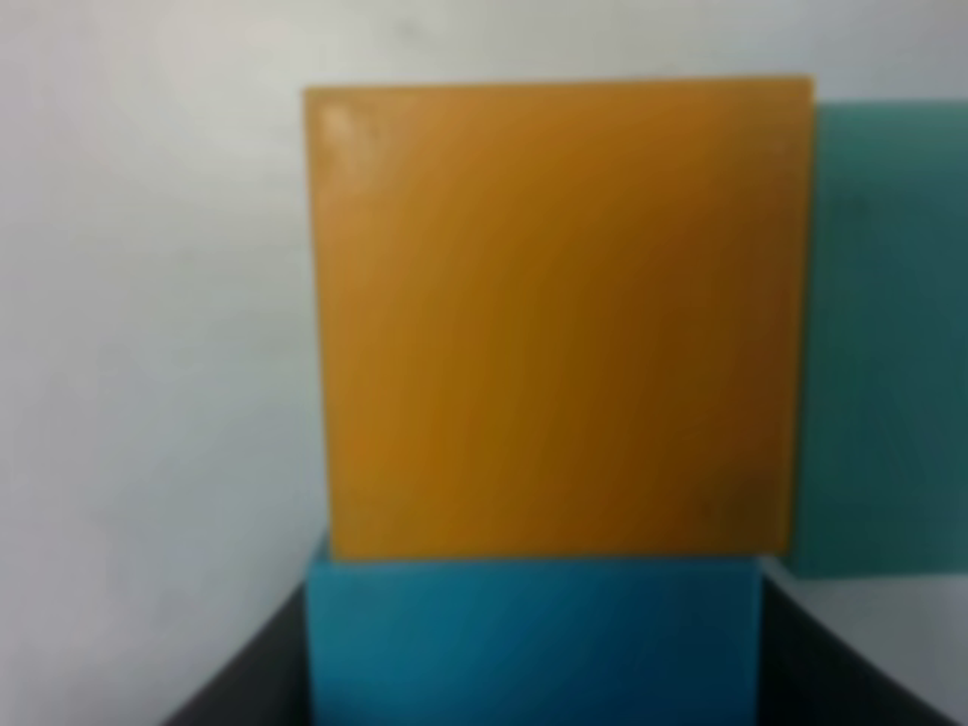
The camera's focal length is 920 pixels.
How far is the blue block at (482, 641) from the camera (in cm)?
9.2
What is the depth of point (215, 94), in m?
0.11
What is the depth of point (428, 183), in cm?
8.3
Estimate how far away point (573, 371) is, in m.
0.09
